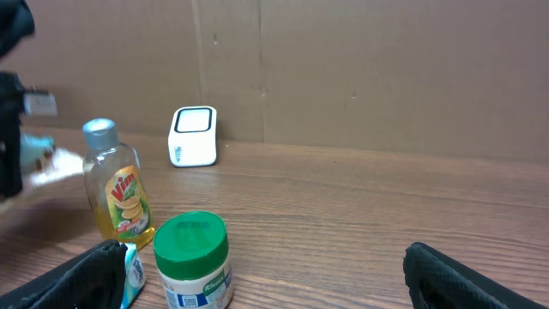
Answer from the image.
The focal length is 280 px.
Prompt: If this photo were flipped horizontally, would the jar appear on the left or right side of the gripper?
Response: right

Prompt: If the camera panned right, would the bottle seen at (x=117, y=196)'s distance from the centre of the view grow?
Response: yes

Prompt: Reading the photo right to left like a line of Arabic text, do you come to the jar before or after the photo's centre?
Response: after

